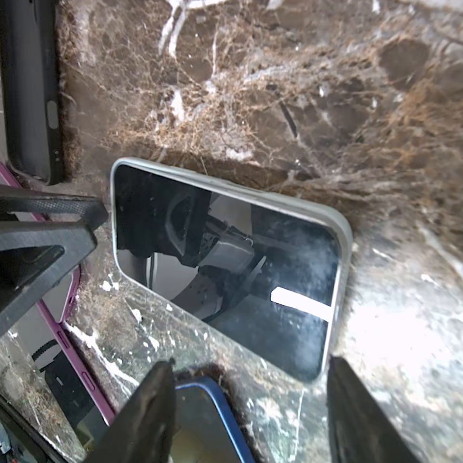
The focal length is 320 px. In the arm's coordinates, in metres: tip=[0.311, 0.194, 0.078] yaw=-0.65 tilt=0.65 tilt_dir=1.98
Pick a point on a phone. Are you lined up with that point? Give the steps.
Phone: pixel (242, 253)
Spot straight below the gripper: (317, 297)
Gap right in the picture: about -0.038 m
Gap up in the picture: about 0.011 m
Picture right, in the arm's axes = (cos(yaw), sin(yaw)) = (cos(-0.65), sin(-0.65)) = (0.796, -0.605)
Picture up, in the arm's axes = (-sin(yaw), cos(yaw)) = (0.605, 0.796)
Move = gap right * picture right + gap up * picture up = -0.038 * (0.796, -0.605) + 0.011 * (0.605, 0.796) = (-0.024, 0.032) m
Target = tip + move = (0.311, 0.194) + (-0.024, 0.032) = (0.287, 0.226) m
Distance to move = sqrt((-0.024)^2 + 0.032^2) = 0.040 m
Lined up (within 0.02 m)? 0.040 >= 0.02, so no
